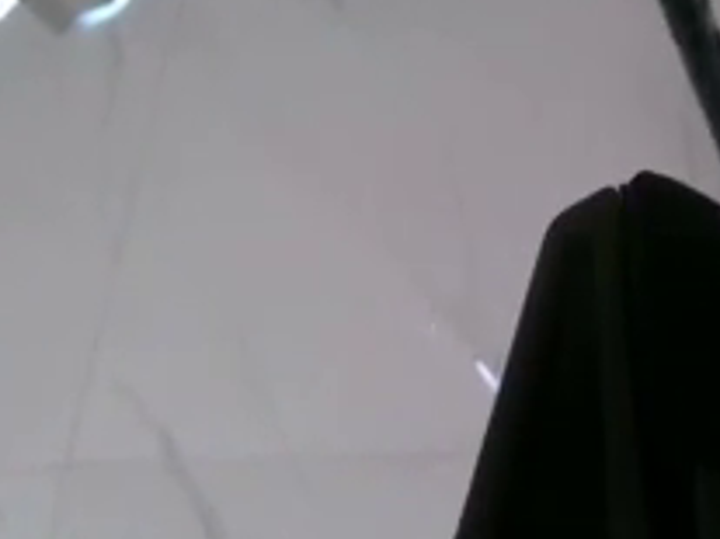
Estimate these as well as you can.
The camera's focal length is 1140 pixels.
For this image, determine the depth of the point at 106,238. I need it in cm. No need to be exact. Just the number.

167

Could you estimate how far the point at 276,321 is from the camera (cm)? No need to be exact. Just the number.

148

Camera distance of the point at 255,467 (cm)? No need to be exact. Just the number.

141

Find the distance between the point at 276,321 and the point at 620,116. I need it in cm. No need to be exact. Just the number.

51

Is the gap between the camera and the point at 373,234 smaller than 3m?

Yes.

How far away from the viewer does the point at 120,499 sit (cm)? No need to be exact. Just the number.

148

